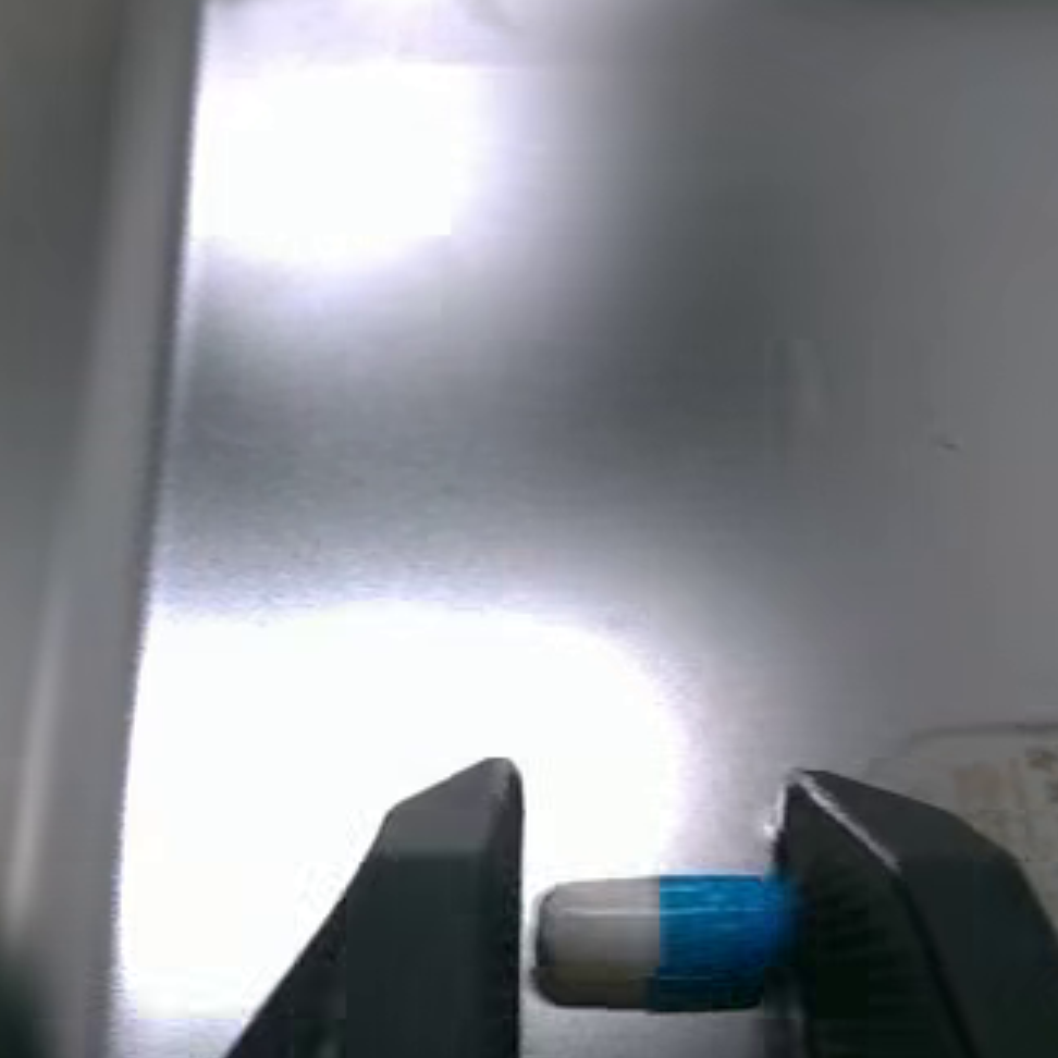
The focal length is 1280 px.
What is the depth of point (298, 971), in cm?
7.5
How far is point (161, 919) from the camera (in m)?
0.10
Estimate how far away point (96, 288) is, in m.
0.12
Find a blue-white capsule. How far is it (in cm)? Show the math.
Location: (654, 938)
Edge pixels: (537, 942), (791, 942)
Apparent size = 791 − 537 = 254 px
Actual size ≈ 1.9 cm
Distance from the camera = focal length × actual size ÷ apparent size = 1280 × 1.9 ÷ 254 = 9.6 cm
